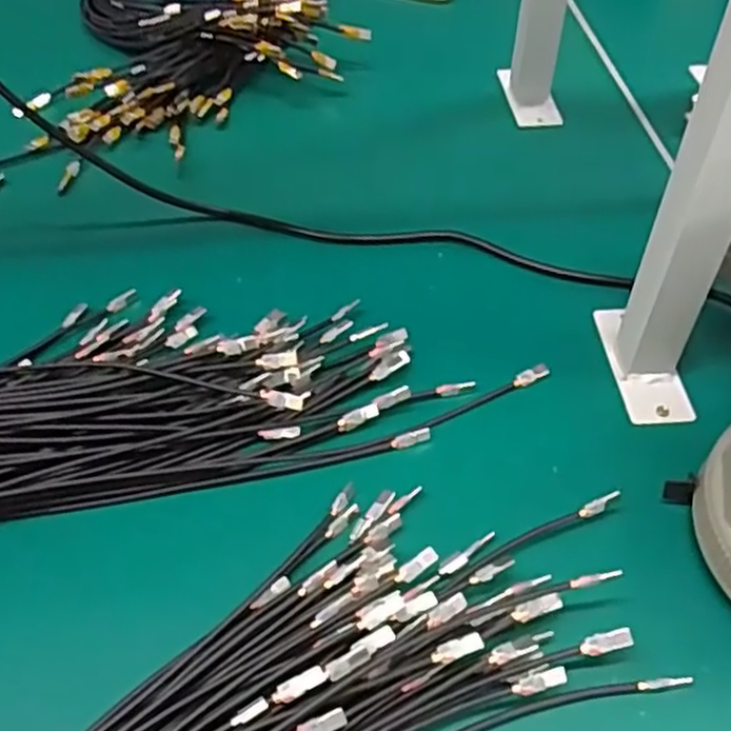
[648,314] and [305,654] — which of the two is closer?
[305,654]

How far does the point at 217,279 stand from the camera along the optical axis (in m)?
0.569

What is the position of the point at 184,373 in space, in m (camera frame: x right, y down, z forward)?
(-0.105, 0.006, 0.455)

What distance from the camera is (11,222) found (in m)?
0.628

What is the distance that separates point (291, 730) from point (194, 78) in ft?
2.121

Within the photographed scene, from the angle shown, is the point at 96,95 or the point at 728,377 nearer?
the point at 728,377

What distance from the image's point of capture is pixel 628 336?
47.8cm

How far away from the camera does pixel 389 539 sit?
0.396 m

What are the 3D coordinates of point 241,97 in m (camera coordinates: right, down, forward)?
(-0.112, -0.241, 0.734)

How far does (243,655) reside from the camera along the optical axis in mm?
342

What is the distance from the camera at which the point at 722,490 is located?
38.5cm

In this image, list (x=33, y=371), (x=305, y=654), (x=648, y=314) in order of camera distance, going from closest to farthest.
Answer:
(x=305, y=654) < (x=648, y=314) < (x=33, y=371)

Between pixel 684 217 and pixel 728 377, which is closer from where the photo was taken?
pixel 684 217

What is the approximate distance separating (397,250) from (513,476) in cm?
22.3

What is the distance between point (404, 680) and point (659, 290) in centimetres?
25.1

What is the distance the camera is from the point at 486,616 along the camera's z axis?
0.356 meters

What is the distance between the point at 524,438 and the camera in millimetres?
453

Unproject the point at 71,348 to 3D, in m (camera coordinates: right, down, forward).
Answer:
(-0.197, -0.010, 0.522)

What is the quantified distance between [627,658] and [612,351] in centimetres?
21.2

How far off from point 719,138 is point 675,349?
13.5cm

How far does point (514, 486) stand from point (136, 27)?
2.044 ft

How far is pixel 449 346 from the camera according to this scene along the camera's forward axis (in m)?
0.503

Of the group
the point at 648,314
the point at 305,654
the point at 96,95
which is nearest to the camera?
the point at 305,654
